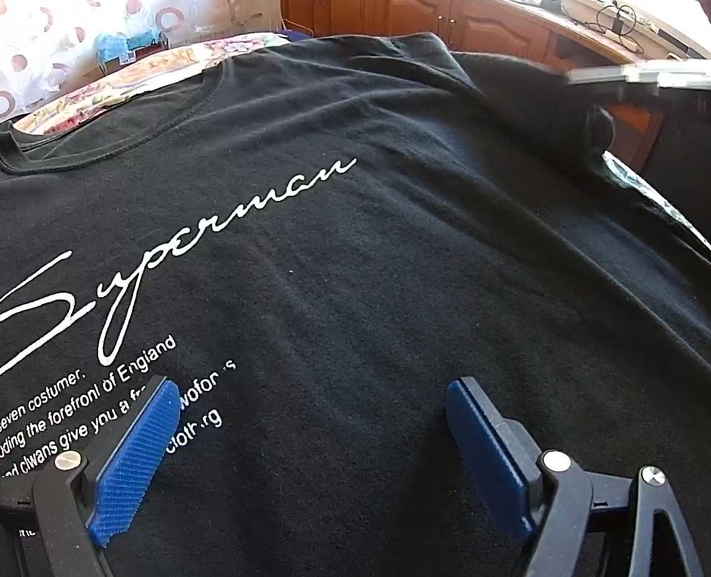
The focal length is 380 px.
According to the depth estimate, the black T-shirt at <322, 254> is 14.9 centimeters from the camera.
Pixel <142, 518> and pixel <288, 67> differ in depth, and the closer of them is pixel <142, 518>.
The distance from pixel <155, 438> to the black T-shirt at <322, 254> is 9.2 centimeters.
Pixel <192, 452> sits 9.9 centimeters from the camera.
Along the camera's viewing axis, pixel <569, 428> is 11.2 centimeters out.
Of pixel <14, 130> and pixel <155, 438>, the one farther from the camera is pixel <14, 130>.
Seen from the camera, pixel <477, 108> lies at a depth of 22.3 centimeters.
